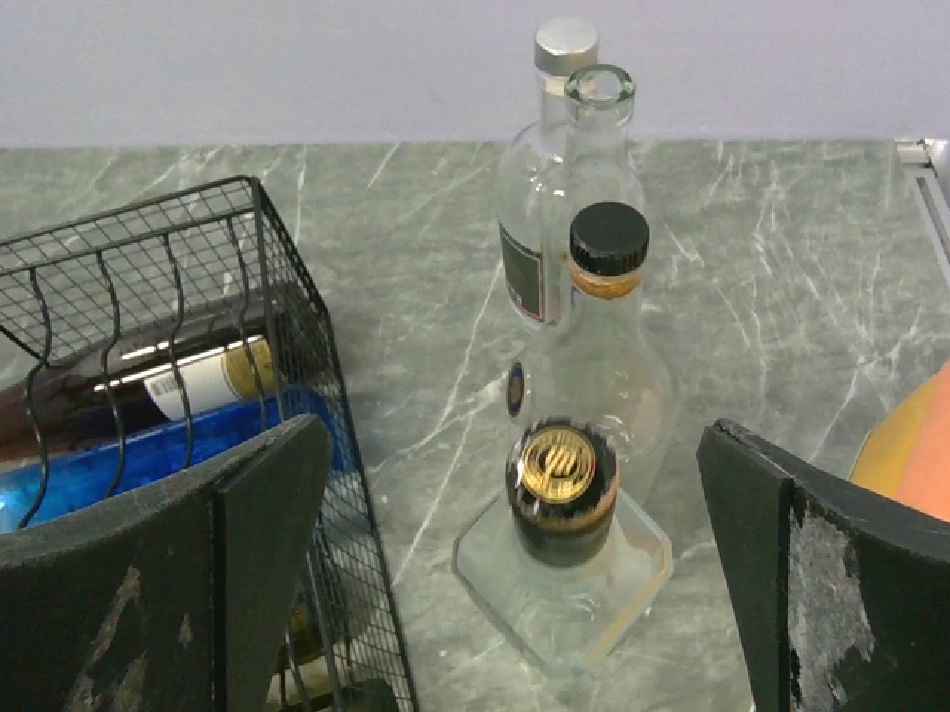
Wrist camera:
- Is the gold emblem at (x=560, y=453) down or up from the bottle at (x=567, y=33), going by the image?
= down
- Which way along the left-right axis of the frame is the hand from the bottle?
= left
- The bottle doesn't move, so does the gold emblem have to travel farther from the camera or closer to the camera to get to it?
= farther
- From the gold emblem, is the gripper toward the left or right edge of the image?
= left
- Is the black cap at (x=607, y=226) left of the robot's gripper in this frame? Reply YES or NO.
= NO
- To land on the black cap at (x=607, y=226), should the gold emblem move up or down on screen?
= up
